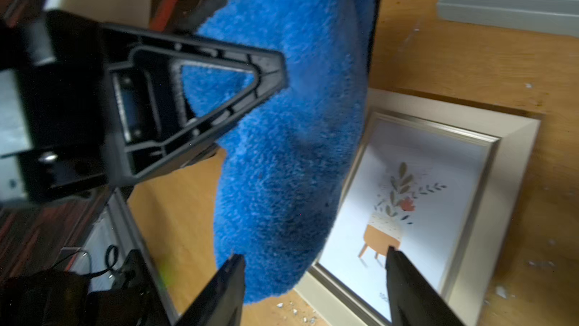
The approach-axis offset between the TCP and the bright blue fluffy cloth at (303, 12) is 1.7 in.
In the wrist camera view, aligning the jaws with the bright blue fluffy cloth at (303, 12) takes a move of 0.2 in left and 3.3 in up.
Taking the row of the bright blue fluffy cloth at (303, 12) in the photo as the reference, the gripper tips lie below it.
